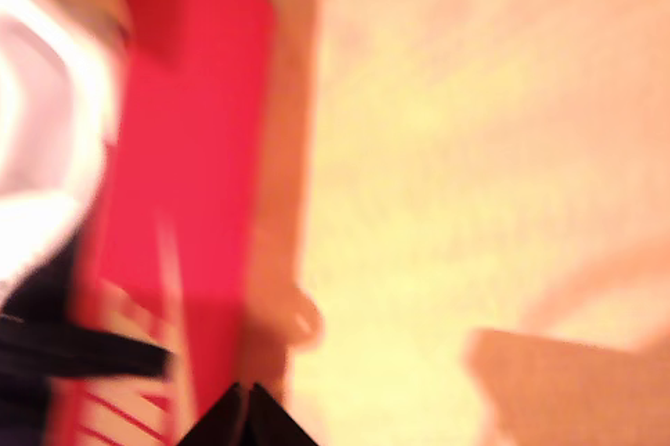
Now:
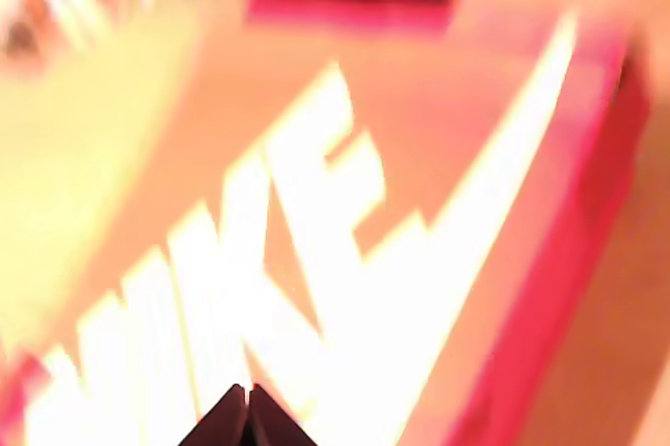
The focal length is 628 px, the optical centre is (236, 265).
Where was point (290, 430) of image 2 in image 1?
on the gripper
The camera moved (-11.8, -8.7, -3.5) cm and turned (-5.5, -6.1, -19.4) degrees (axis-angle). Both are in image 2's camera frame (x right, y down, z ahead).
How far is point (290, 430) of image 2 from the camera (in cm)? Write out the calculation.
In image 1: it moves with the camera, so can't triangulate
Depth by eye: about 10.7 cm
